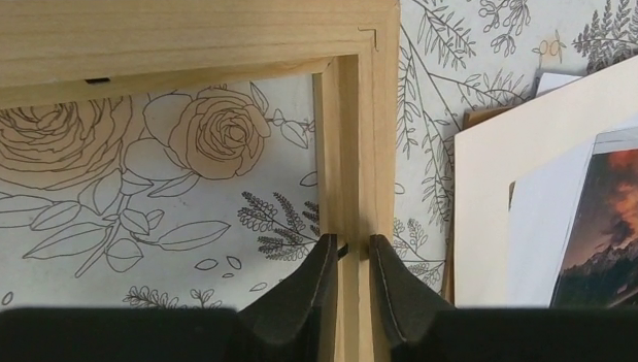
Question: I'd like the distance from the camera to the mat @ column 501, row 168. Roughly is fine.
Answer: 19 cm from the camera.

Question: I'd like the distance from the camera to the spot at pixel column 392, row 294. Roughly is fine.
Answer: 9 cm from the camera.

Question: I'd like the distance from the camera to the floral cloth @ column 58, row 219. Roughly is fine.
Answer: 11 cm from the camera.

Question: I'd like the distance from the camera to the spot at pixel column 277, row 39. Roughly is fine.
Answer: 11 cm from the camera.

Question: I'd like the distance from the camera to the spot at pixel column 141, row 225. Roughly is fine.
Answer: 12 cm from the camera.

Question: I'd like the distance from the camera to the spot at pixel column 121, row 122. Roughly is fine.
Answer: 11 cm from the camera.

